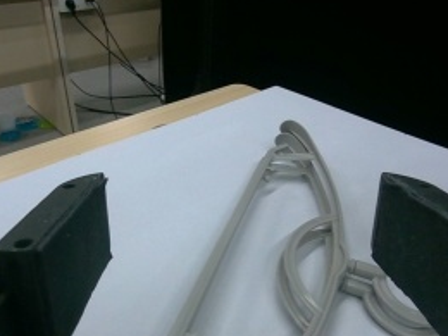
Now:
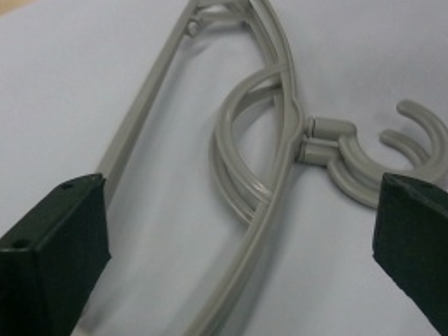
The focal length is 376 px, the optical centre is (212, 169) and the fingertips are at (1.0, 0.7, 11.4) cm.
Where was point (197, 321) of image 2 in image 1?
out of view
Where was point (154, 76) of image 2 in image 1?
[242, 205]
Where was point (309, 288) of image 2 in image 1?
out of view
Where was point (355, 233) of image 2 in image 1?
out of view
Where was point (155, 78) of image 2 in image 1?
[243, 206]
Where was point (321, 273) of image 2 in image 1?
out of view
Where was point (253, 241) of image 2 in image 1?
out of view
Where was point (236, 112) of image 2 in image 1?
[300, 243]
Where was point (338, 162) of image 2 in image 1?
[371, 296]
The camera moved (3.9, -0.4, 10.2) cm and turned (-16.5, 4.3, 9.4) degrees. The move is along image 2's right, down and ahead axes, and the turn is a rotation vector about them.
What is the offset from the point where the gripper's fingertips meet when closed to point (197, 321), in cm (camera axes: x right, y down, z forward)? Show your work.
In image 1: out of view, so can't triangulate
Estimated depth ≈ 16.8 cm
Right of the camera = (x - centre x) · depth / focal length = (197 - 212) · 16.8 / 376 = -0.7 cm
Down from the camera = (y - centre y) · depth / focal length = (321 - 169) · 16.8 / 376 = 6.8 cm
Offset = (right, down, depth) - fingertips = (-0.7, 6.8, 16.8) - (1.0, 0.7, 11.4) = (-1.7, 6.1, 5.4) cm
Between the fingers? no
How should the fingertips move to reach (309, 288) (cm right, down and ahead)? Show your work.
In image 1: out of view, so can't triangulate
Estimated depth ≈ 18.7 cm
Right of the camera = (x - centre x) · depth / focal length = (309 - 212) · 18.7 / 376 = 4.8 cm
Down from the camera = (y - centre y) · depth / focal length = (288 - 169) · 18.7 / 376 = 5.9 cm
Offset = (right, down, depth) - fingertips = (4.8, 5.9, 18.7) - (1.0, 0.7, 11.4) = (3.8, 5.2, 7.3) cm
Between the fingers? no
